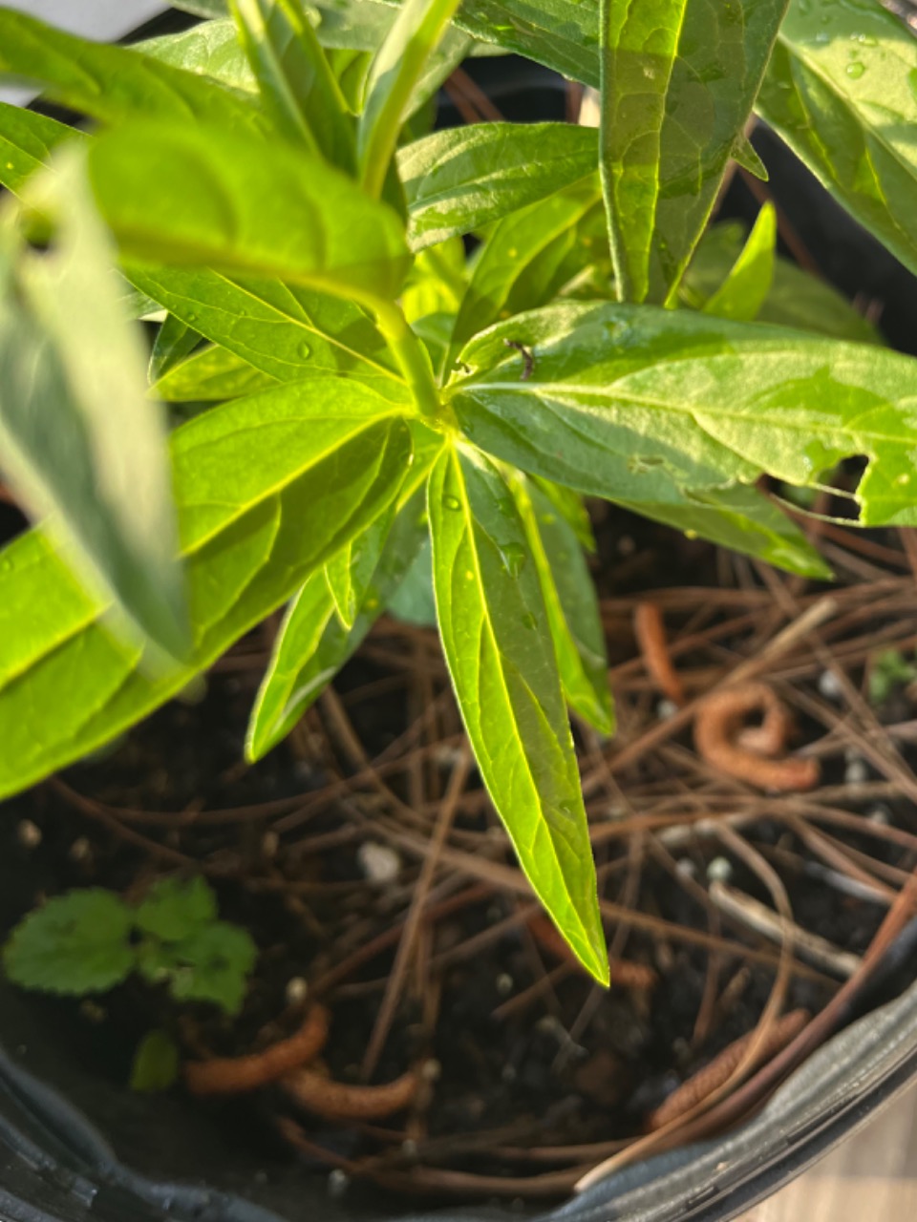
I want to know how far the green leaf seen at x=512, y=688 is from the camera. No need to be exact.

Close to 22 cm.

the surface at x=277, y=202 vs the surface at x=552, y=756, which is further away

The more distant is the surface at x=552, y=756.

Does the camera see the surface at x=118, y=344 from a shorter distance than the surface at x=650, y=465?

yes

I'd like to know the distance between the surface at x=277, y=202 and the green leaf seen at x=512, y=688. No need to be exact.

Roughly 10 cm.

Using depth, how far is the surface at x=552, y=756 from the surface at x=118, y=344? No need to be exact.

~12 cm

